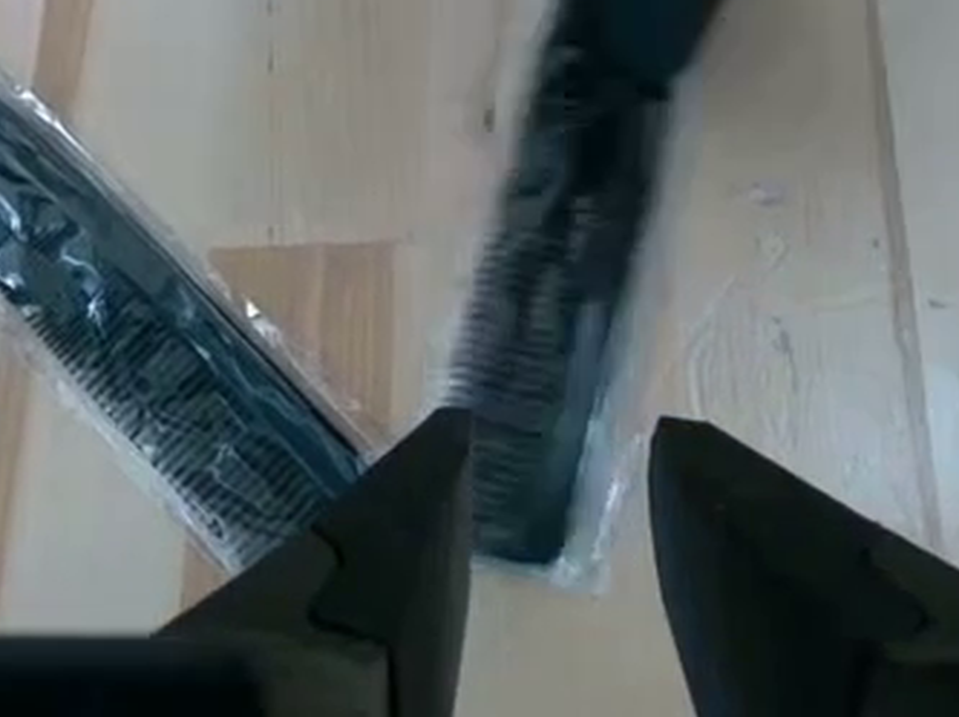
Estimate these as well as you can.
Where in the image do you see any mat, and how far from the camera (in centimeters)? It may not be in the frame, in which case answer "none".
none
